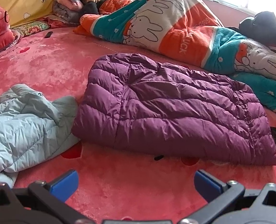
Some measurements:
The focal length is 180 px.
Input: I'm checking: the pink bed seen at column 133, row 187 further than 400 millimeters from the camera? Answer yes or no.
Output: No
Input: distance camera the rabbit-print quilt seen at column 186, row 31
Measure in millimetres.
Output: About 741 millimeters.
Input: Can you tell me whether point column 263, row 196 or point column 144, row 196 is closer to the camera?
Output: Point column 263, row 196 is the nearer one.
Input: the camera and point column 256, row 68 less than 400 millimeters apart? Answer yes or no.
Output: No
